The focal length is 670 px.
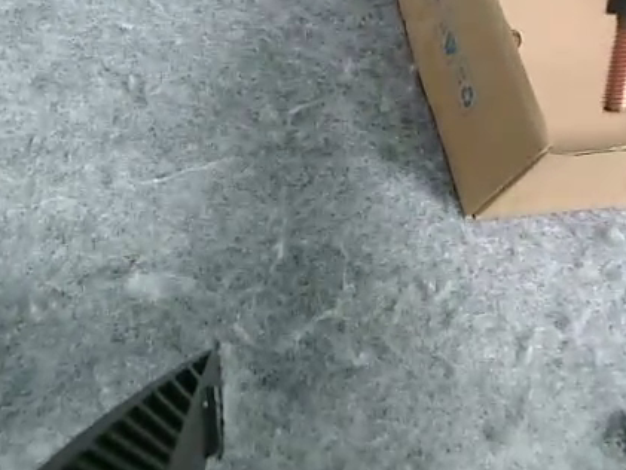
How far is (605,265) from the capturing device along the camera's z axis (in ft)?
0.882

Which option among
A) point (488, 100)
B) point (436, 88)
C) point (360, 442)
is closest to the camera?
point (360, 442)

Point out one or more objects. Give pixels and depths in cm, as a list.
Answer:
- box (466, 70): 25.1 cm

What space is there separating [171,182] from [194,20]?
0.073 meters

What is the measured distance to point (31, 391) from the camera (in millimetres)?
190

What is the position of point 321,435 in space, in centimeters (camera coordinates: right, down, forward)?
(0.3, 6.3, 20.9)

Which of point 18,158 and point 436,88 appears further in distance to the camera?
point 436,88

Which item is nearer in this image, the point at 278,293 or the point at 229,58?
the point at 278,293

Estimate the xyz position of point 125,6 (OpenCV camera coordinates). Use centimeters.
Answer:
(-7.2, -8.7, 25.7)

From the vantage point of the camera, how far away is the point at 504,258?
0.257 meters

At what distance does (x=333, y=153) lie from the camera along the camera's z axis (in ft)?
0.838

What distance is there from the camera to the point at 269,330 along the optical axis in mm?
219

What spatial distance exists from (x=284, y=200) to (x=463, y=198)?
2.72 inches

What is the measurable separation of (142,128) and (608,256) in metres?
0.185

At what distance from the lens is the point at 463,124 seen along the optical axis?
25.6 centimetres

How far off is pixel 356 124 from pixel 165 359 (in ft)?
0.388

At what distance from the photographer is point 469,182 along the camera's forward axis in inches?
10.05

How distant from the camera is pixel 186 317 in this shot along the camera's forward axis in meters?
0.213
